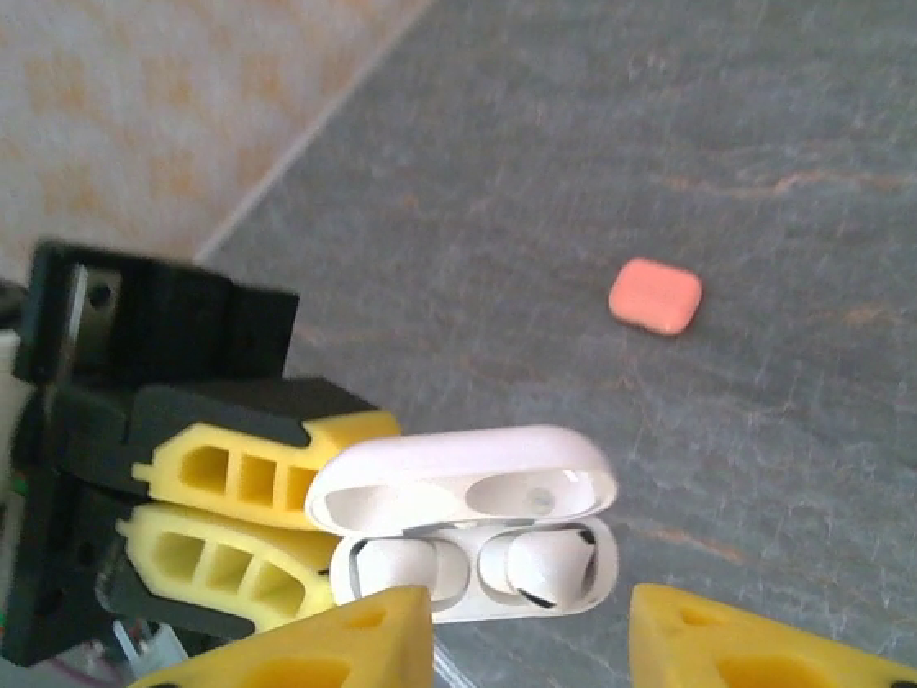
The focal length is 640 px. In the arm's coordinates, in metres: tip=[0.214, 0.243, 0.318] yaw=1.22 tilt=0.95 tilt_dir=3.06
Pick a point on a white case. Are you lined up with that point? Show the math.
White case: pixel (454, 493)
Going straight down, the gripper lands at: (727, 660)
Offset right in the image ≈ -0.023 m
Offset up in the image ≈ 0.025 m
Image right, in the arm's axes = (cos(yaw), sin(yaw)) = (cos(1.22), sin(1.22)) = (0.344, 0.939)
Image up, in the arm's axes = (-sin(yaw), cos(yaw)) = (-0.939, 0.344)
Move = offset right × image right + offset up × image up = -0.023 × (0.344, 0.939) + 0.025 × (-0.939, 0.344) = (-0.031, -0.013) m
Target = tip + move = (0.214, 0.243) + (-0.031, -0.013) = (0.183, 0.230) m
Length of the move = √((-0.031)² + (-0.013)²) = 0.034 m
Lined up (within 0.02 m)? 0.034 ≥ 0.02, so no
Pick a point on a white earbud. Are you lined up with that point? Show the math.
White earbud: pixel (388, 562)
Going straight down, the gripper lands at: (727, 660)
Offset right in the image ≈ -0.039 m
Offset up in the image ≈ 0.012 m
Image right, in the arm's axes = (cos(yaw), sin(yaw)) = (cos(1.22), sin(1.22)) = (0.344, 0.939)
Image up, in the arm's axes = (-sin(yaw), cos(yaw)) = (-0.939, 0.344)
Move = offset right × image right + offset up × image up = -0.039 × (0.344, 0.939) + 0.012 × (-0.939, 0.344) = (-0.025, -0.032) m
Target = tip + move = (0.214, 0.243) + (-0.025, -0.032) = (0.189, 0.211) m
Length of the move = √((-0.025)² + (-0.032)²) = 0.041 m
Lined up (within 0.02 m)? 0.041 ≥ 0.02, so no
